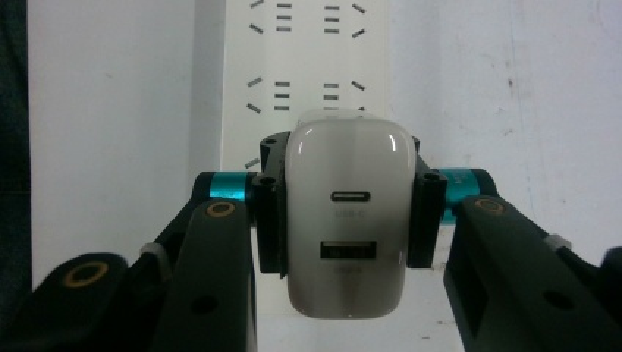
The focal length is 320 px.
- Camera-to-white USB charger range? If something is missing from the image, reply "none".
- Approximately 3.4 inches.
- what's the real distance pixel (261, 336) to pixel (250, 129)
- Approximately 4.7 inches.
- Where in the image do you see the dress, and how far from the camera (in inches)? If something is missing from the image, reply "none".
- none
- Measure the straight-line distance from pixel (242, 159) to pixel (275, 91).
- Approximately 1.5 inches.
